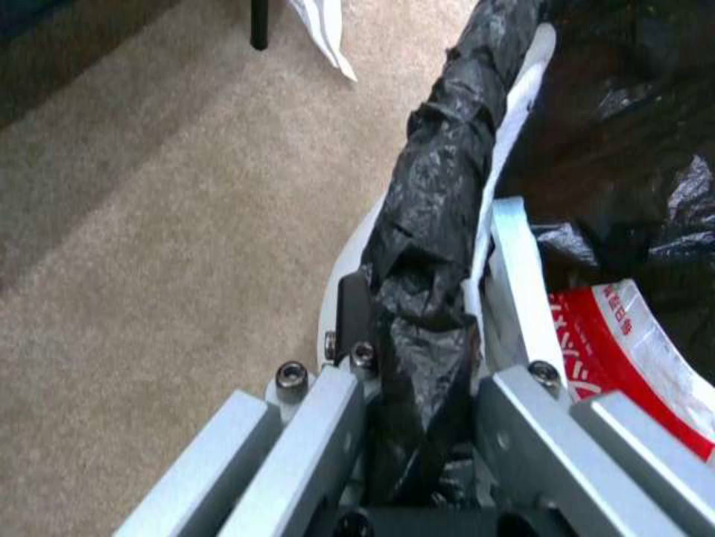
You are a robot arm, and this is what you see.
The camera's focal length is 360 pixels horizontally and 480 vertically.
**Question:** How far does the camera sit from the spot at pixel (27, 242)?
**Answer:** 14.7 in

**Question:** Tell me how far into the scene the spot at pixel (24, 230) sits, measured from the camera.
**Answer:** 14.8 in

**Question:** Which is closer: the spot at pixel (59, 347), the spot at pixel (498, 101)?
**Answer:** the spot at pixel (498, 101)

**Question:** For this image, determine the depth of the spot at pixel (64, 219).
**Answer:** 15.4 in

